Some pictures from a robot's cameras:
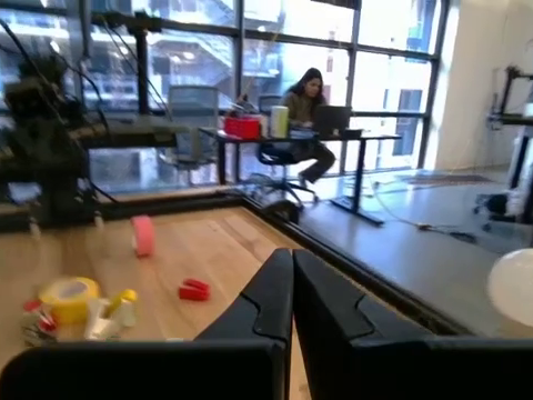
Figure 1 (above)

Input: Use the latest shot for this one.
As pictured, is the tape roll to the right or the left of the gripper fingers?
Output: left
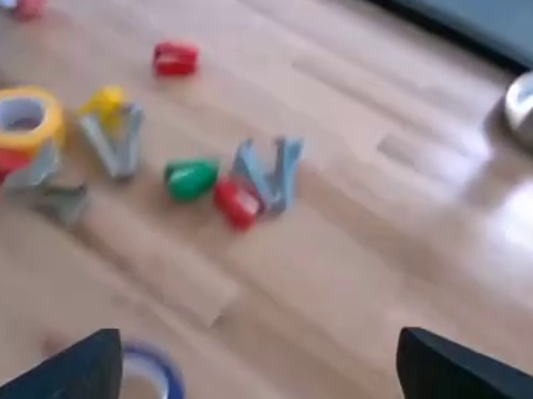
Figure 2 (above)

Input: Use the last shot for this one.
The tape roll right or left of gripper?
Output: left
